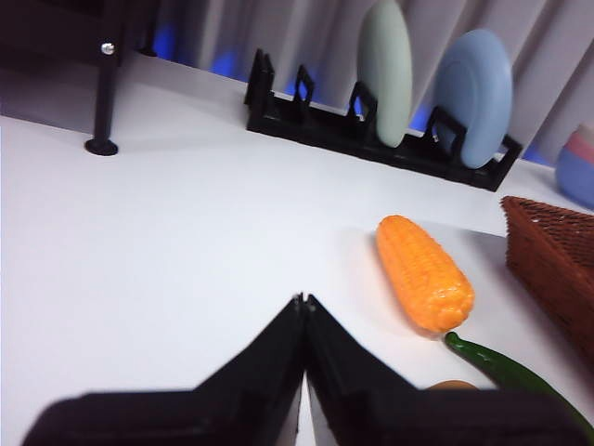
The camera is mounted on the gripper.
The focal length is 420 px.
### Grasp planning: width of the corn near column 423, row 272? (in cm) Return JSON.
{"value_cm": 5.3}

